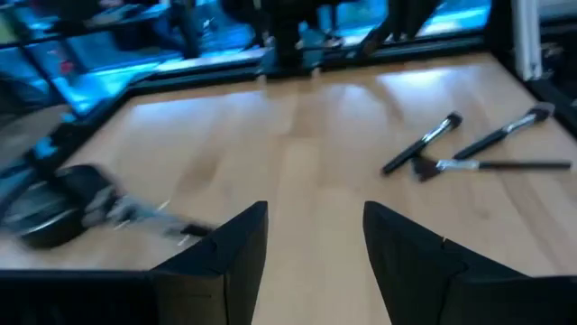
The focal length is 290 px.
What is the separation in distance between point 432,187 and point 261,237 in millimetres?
273

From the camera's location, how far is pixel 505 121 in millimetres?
365

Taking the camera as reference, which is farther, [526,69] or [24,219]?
[526,69]

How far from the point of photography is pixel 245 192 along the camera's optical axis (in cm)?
35.6

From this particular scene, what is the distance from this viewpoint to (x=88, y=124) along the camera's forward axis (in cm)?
55.5

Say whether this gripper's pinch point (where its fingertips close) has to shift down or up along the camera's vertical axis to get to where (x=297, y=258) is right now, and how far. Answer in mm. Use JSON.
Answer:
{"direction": "down", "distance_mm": 69}

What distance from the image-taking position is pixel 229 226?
82 millimetres

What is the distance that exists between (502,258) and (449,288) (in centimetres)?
23.5

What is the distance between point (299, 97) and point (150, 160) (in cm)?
26.8

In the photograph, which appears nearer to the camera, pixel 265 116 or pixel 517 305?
pixel 517 305

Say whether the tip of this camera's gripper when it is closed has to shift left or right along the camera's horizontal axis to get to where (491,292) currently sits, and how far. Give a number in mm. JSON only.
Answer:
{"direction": "right", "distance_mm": 23}

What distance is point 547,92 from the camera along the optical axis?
378 millimetres

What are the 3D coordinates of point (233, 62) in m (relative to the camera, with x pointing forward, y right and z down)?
(0.656, -0.128, -0.230)

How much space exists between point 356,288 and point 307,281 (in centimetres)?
4.2

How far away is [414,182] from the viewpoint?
1.056ft

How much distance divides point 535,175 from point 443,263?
32.0cm

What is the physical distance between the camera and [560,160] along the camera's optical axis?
0.303m

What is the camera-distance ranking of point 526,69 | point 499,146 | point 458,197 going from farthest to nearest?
point 526,69, point 499,146, point 458,197

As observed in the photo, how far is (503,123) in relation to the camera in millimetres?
362

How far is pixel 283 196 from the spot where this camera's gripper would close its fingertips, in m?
0.232

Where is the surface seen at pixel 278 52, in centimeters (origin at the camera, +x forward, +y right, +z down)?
(55.2, -2.4, -21.3)

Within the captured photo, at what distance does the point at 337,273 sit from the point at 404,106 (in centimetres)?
29.3

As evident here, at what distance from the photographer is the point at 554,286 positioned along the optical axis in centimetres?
3.8

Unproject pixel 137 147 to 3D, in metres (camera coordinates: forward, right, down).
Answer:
(0.490, -0.259, -0.030)

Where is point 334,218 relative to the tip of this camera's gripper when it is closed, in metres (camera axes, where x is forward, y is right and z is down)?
(0.192, 0.034, 0.036)

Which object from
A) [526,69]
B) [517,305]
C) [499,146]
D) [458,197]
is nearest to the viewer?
[517,305]
